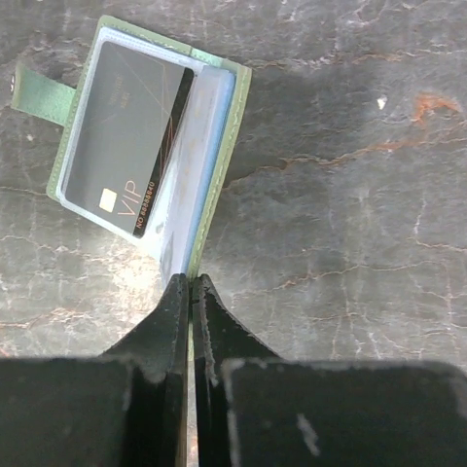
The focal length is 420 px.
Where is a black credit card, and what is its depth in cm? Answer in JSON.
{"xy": [136, 102], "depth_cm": 21.4}
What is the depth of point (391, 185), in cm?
19.7
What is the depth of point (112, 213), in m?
0.229
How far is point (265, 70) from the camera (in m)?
0.204
